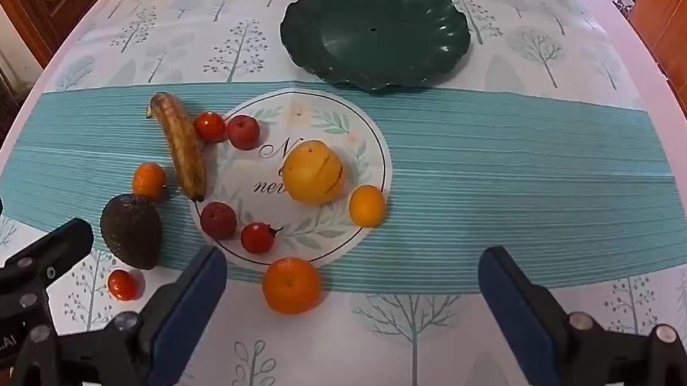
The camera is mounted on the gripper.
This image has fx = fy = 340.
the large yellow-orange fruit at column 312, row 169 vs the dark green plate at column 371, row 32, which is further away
dark green plate

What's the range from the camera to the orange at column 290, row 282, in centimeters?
23.8

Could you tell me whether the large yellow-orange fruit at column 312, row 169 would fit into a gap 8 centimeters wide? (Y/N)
Y.

